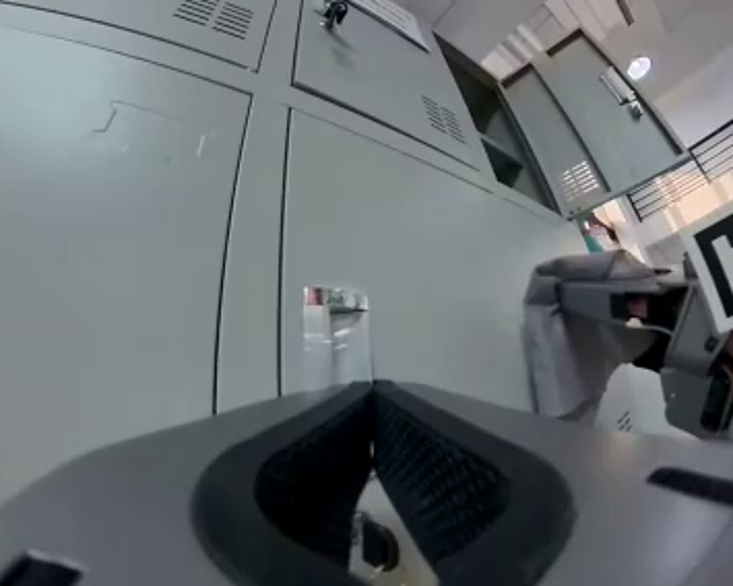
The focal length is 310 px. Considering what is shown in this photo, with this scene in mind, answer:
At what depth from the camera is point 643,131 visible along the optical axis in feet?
1.314

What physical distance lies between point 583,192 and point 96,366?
680 mm

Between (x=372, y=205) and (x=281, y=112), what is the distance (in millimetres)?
101

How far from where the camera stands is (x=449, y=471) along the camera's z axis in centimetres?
7.7

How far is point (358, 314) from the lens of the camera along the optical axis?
0.192 metres

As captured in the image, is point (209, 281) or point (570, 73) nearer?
point (209, 281)

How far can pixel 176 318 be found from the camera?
134 millimetres

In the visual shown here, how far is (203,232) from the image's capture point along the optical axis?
152 mm

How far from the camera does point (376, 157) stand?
0.250m

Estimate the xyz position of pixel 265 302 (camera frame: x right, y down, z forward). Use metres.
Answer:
(-0.053, 0.006, 0.161)

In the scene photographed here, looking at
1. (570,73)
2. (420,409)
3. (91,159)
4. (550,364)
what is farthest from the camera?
(570,73)

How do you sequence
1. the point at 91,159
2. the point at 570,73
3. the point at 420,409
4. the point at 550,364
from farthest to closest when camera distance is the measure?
the point at 570,73 > the point at 550,364 > the point at 91,159 > the point at 420,409

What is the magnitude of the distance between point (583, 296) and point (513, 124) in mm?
581

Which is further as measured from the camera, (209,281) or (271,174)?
(271,174)

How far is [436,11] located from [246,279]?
6.001 ft

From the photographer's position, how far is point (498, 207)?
350 millimetres

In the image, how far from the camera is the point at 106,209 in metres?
0.124

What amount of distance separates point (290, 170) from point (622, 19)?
5.224 metres

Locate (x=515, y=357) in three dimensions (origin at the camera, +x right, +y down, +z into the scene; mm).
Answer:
(134, 62, 270)

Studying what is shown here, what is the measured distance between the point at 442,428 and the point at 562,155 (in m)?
0.651

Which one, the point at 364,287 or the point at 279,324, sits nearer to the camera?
the point at 279,324

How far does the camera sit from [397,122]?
288mm

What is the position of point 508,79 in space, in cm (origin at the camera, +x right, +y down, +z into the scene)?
(35.9, -51.8, 61.4)
